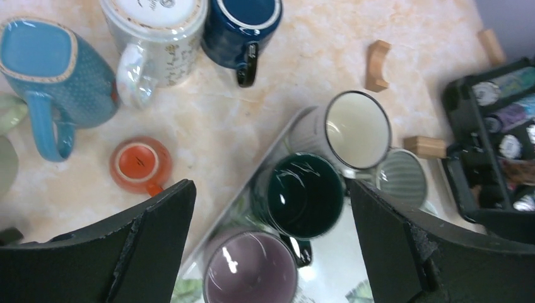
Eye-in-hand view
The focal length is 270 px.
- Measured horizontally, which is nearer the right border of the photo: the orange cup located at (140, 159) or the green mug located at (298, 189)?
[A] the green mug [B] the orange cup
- [A]
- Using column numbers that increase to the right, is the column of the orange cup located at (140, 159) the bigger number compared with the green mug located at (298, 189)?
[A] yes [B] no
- [B]
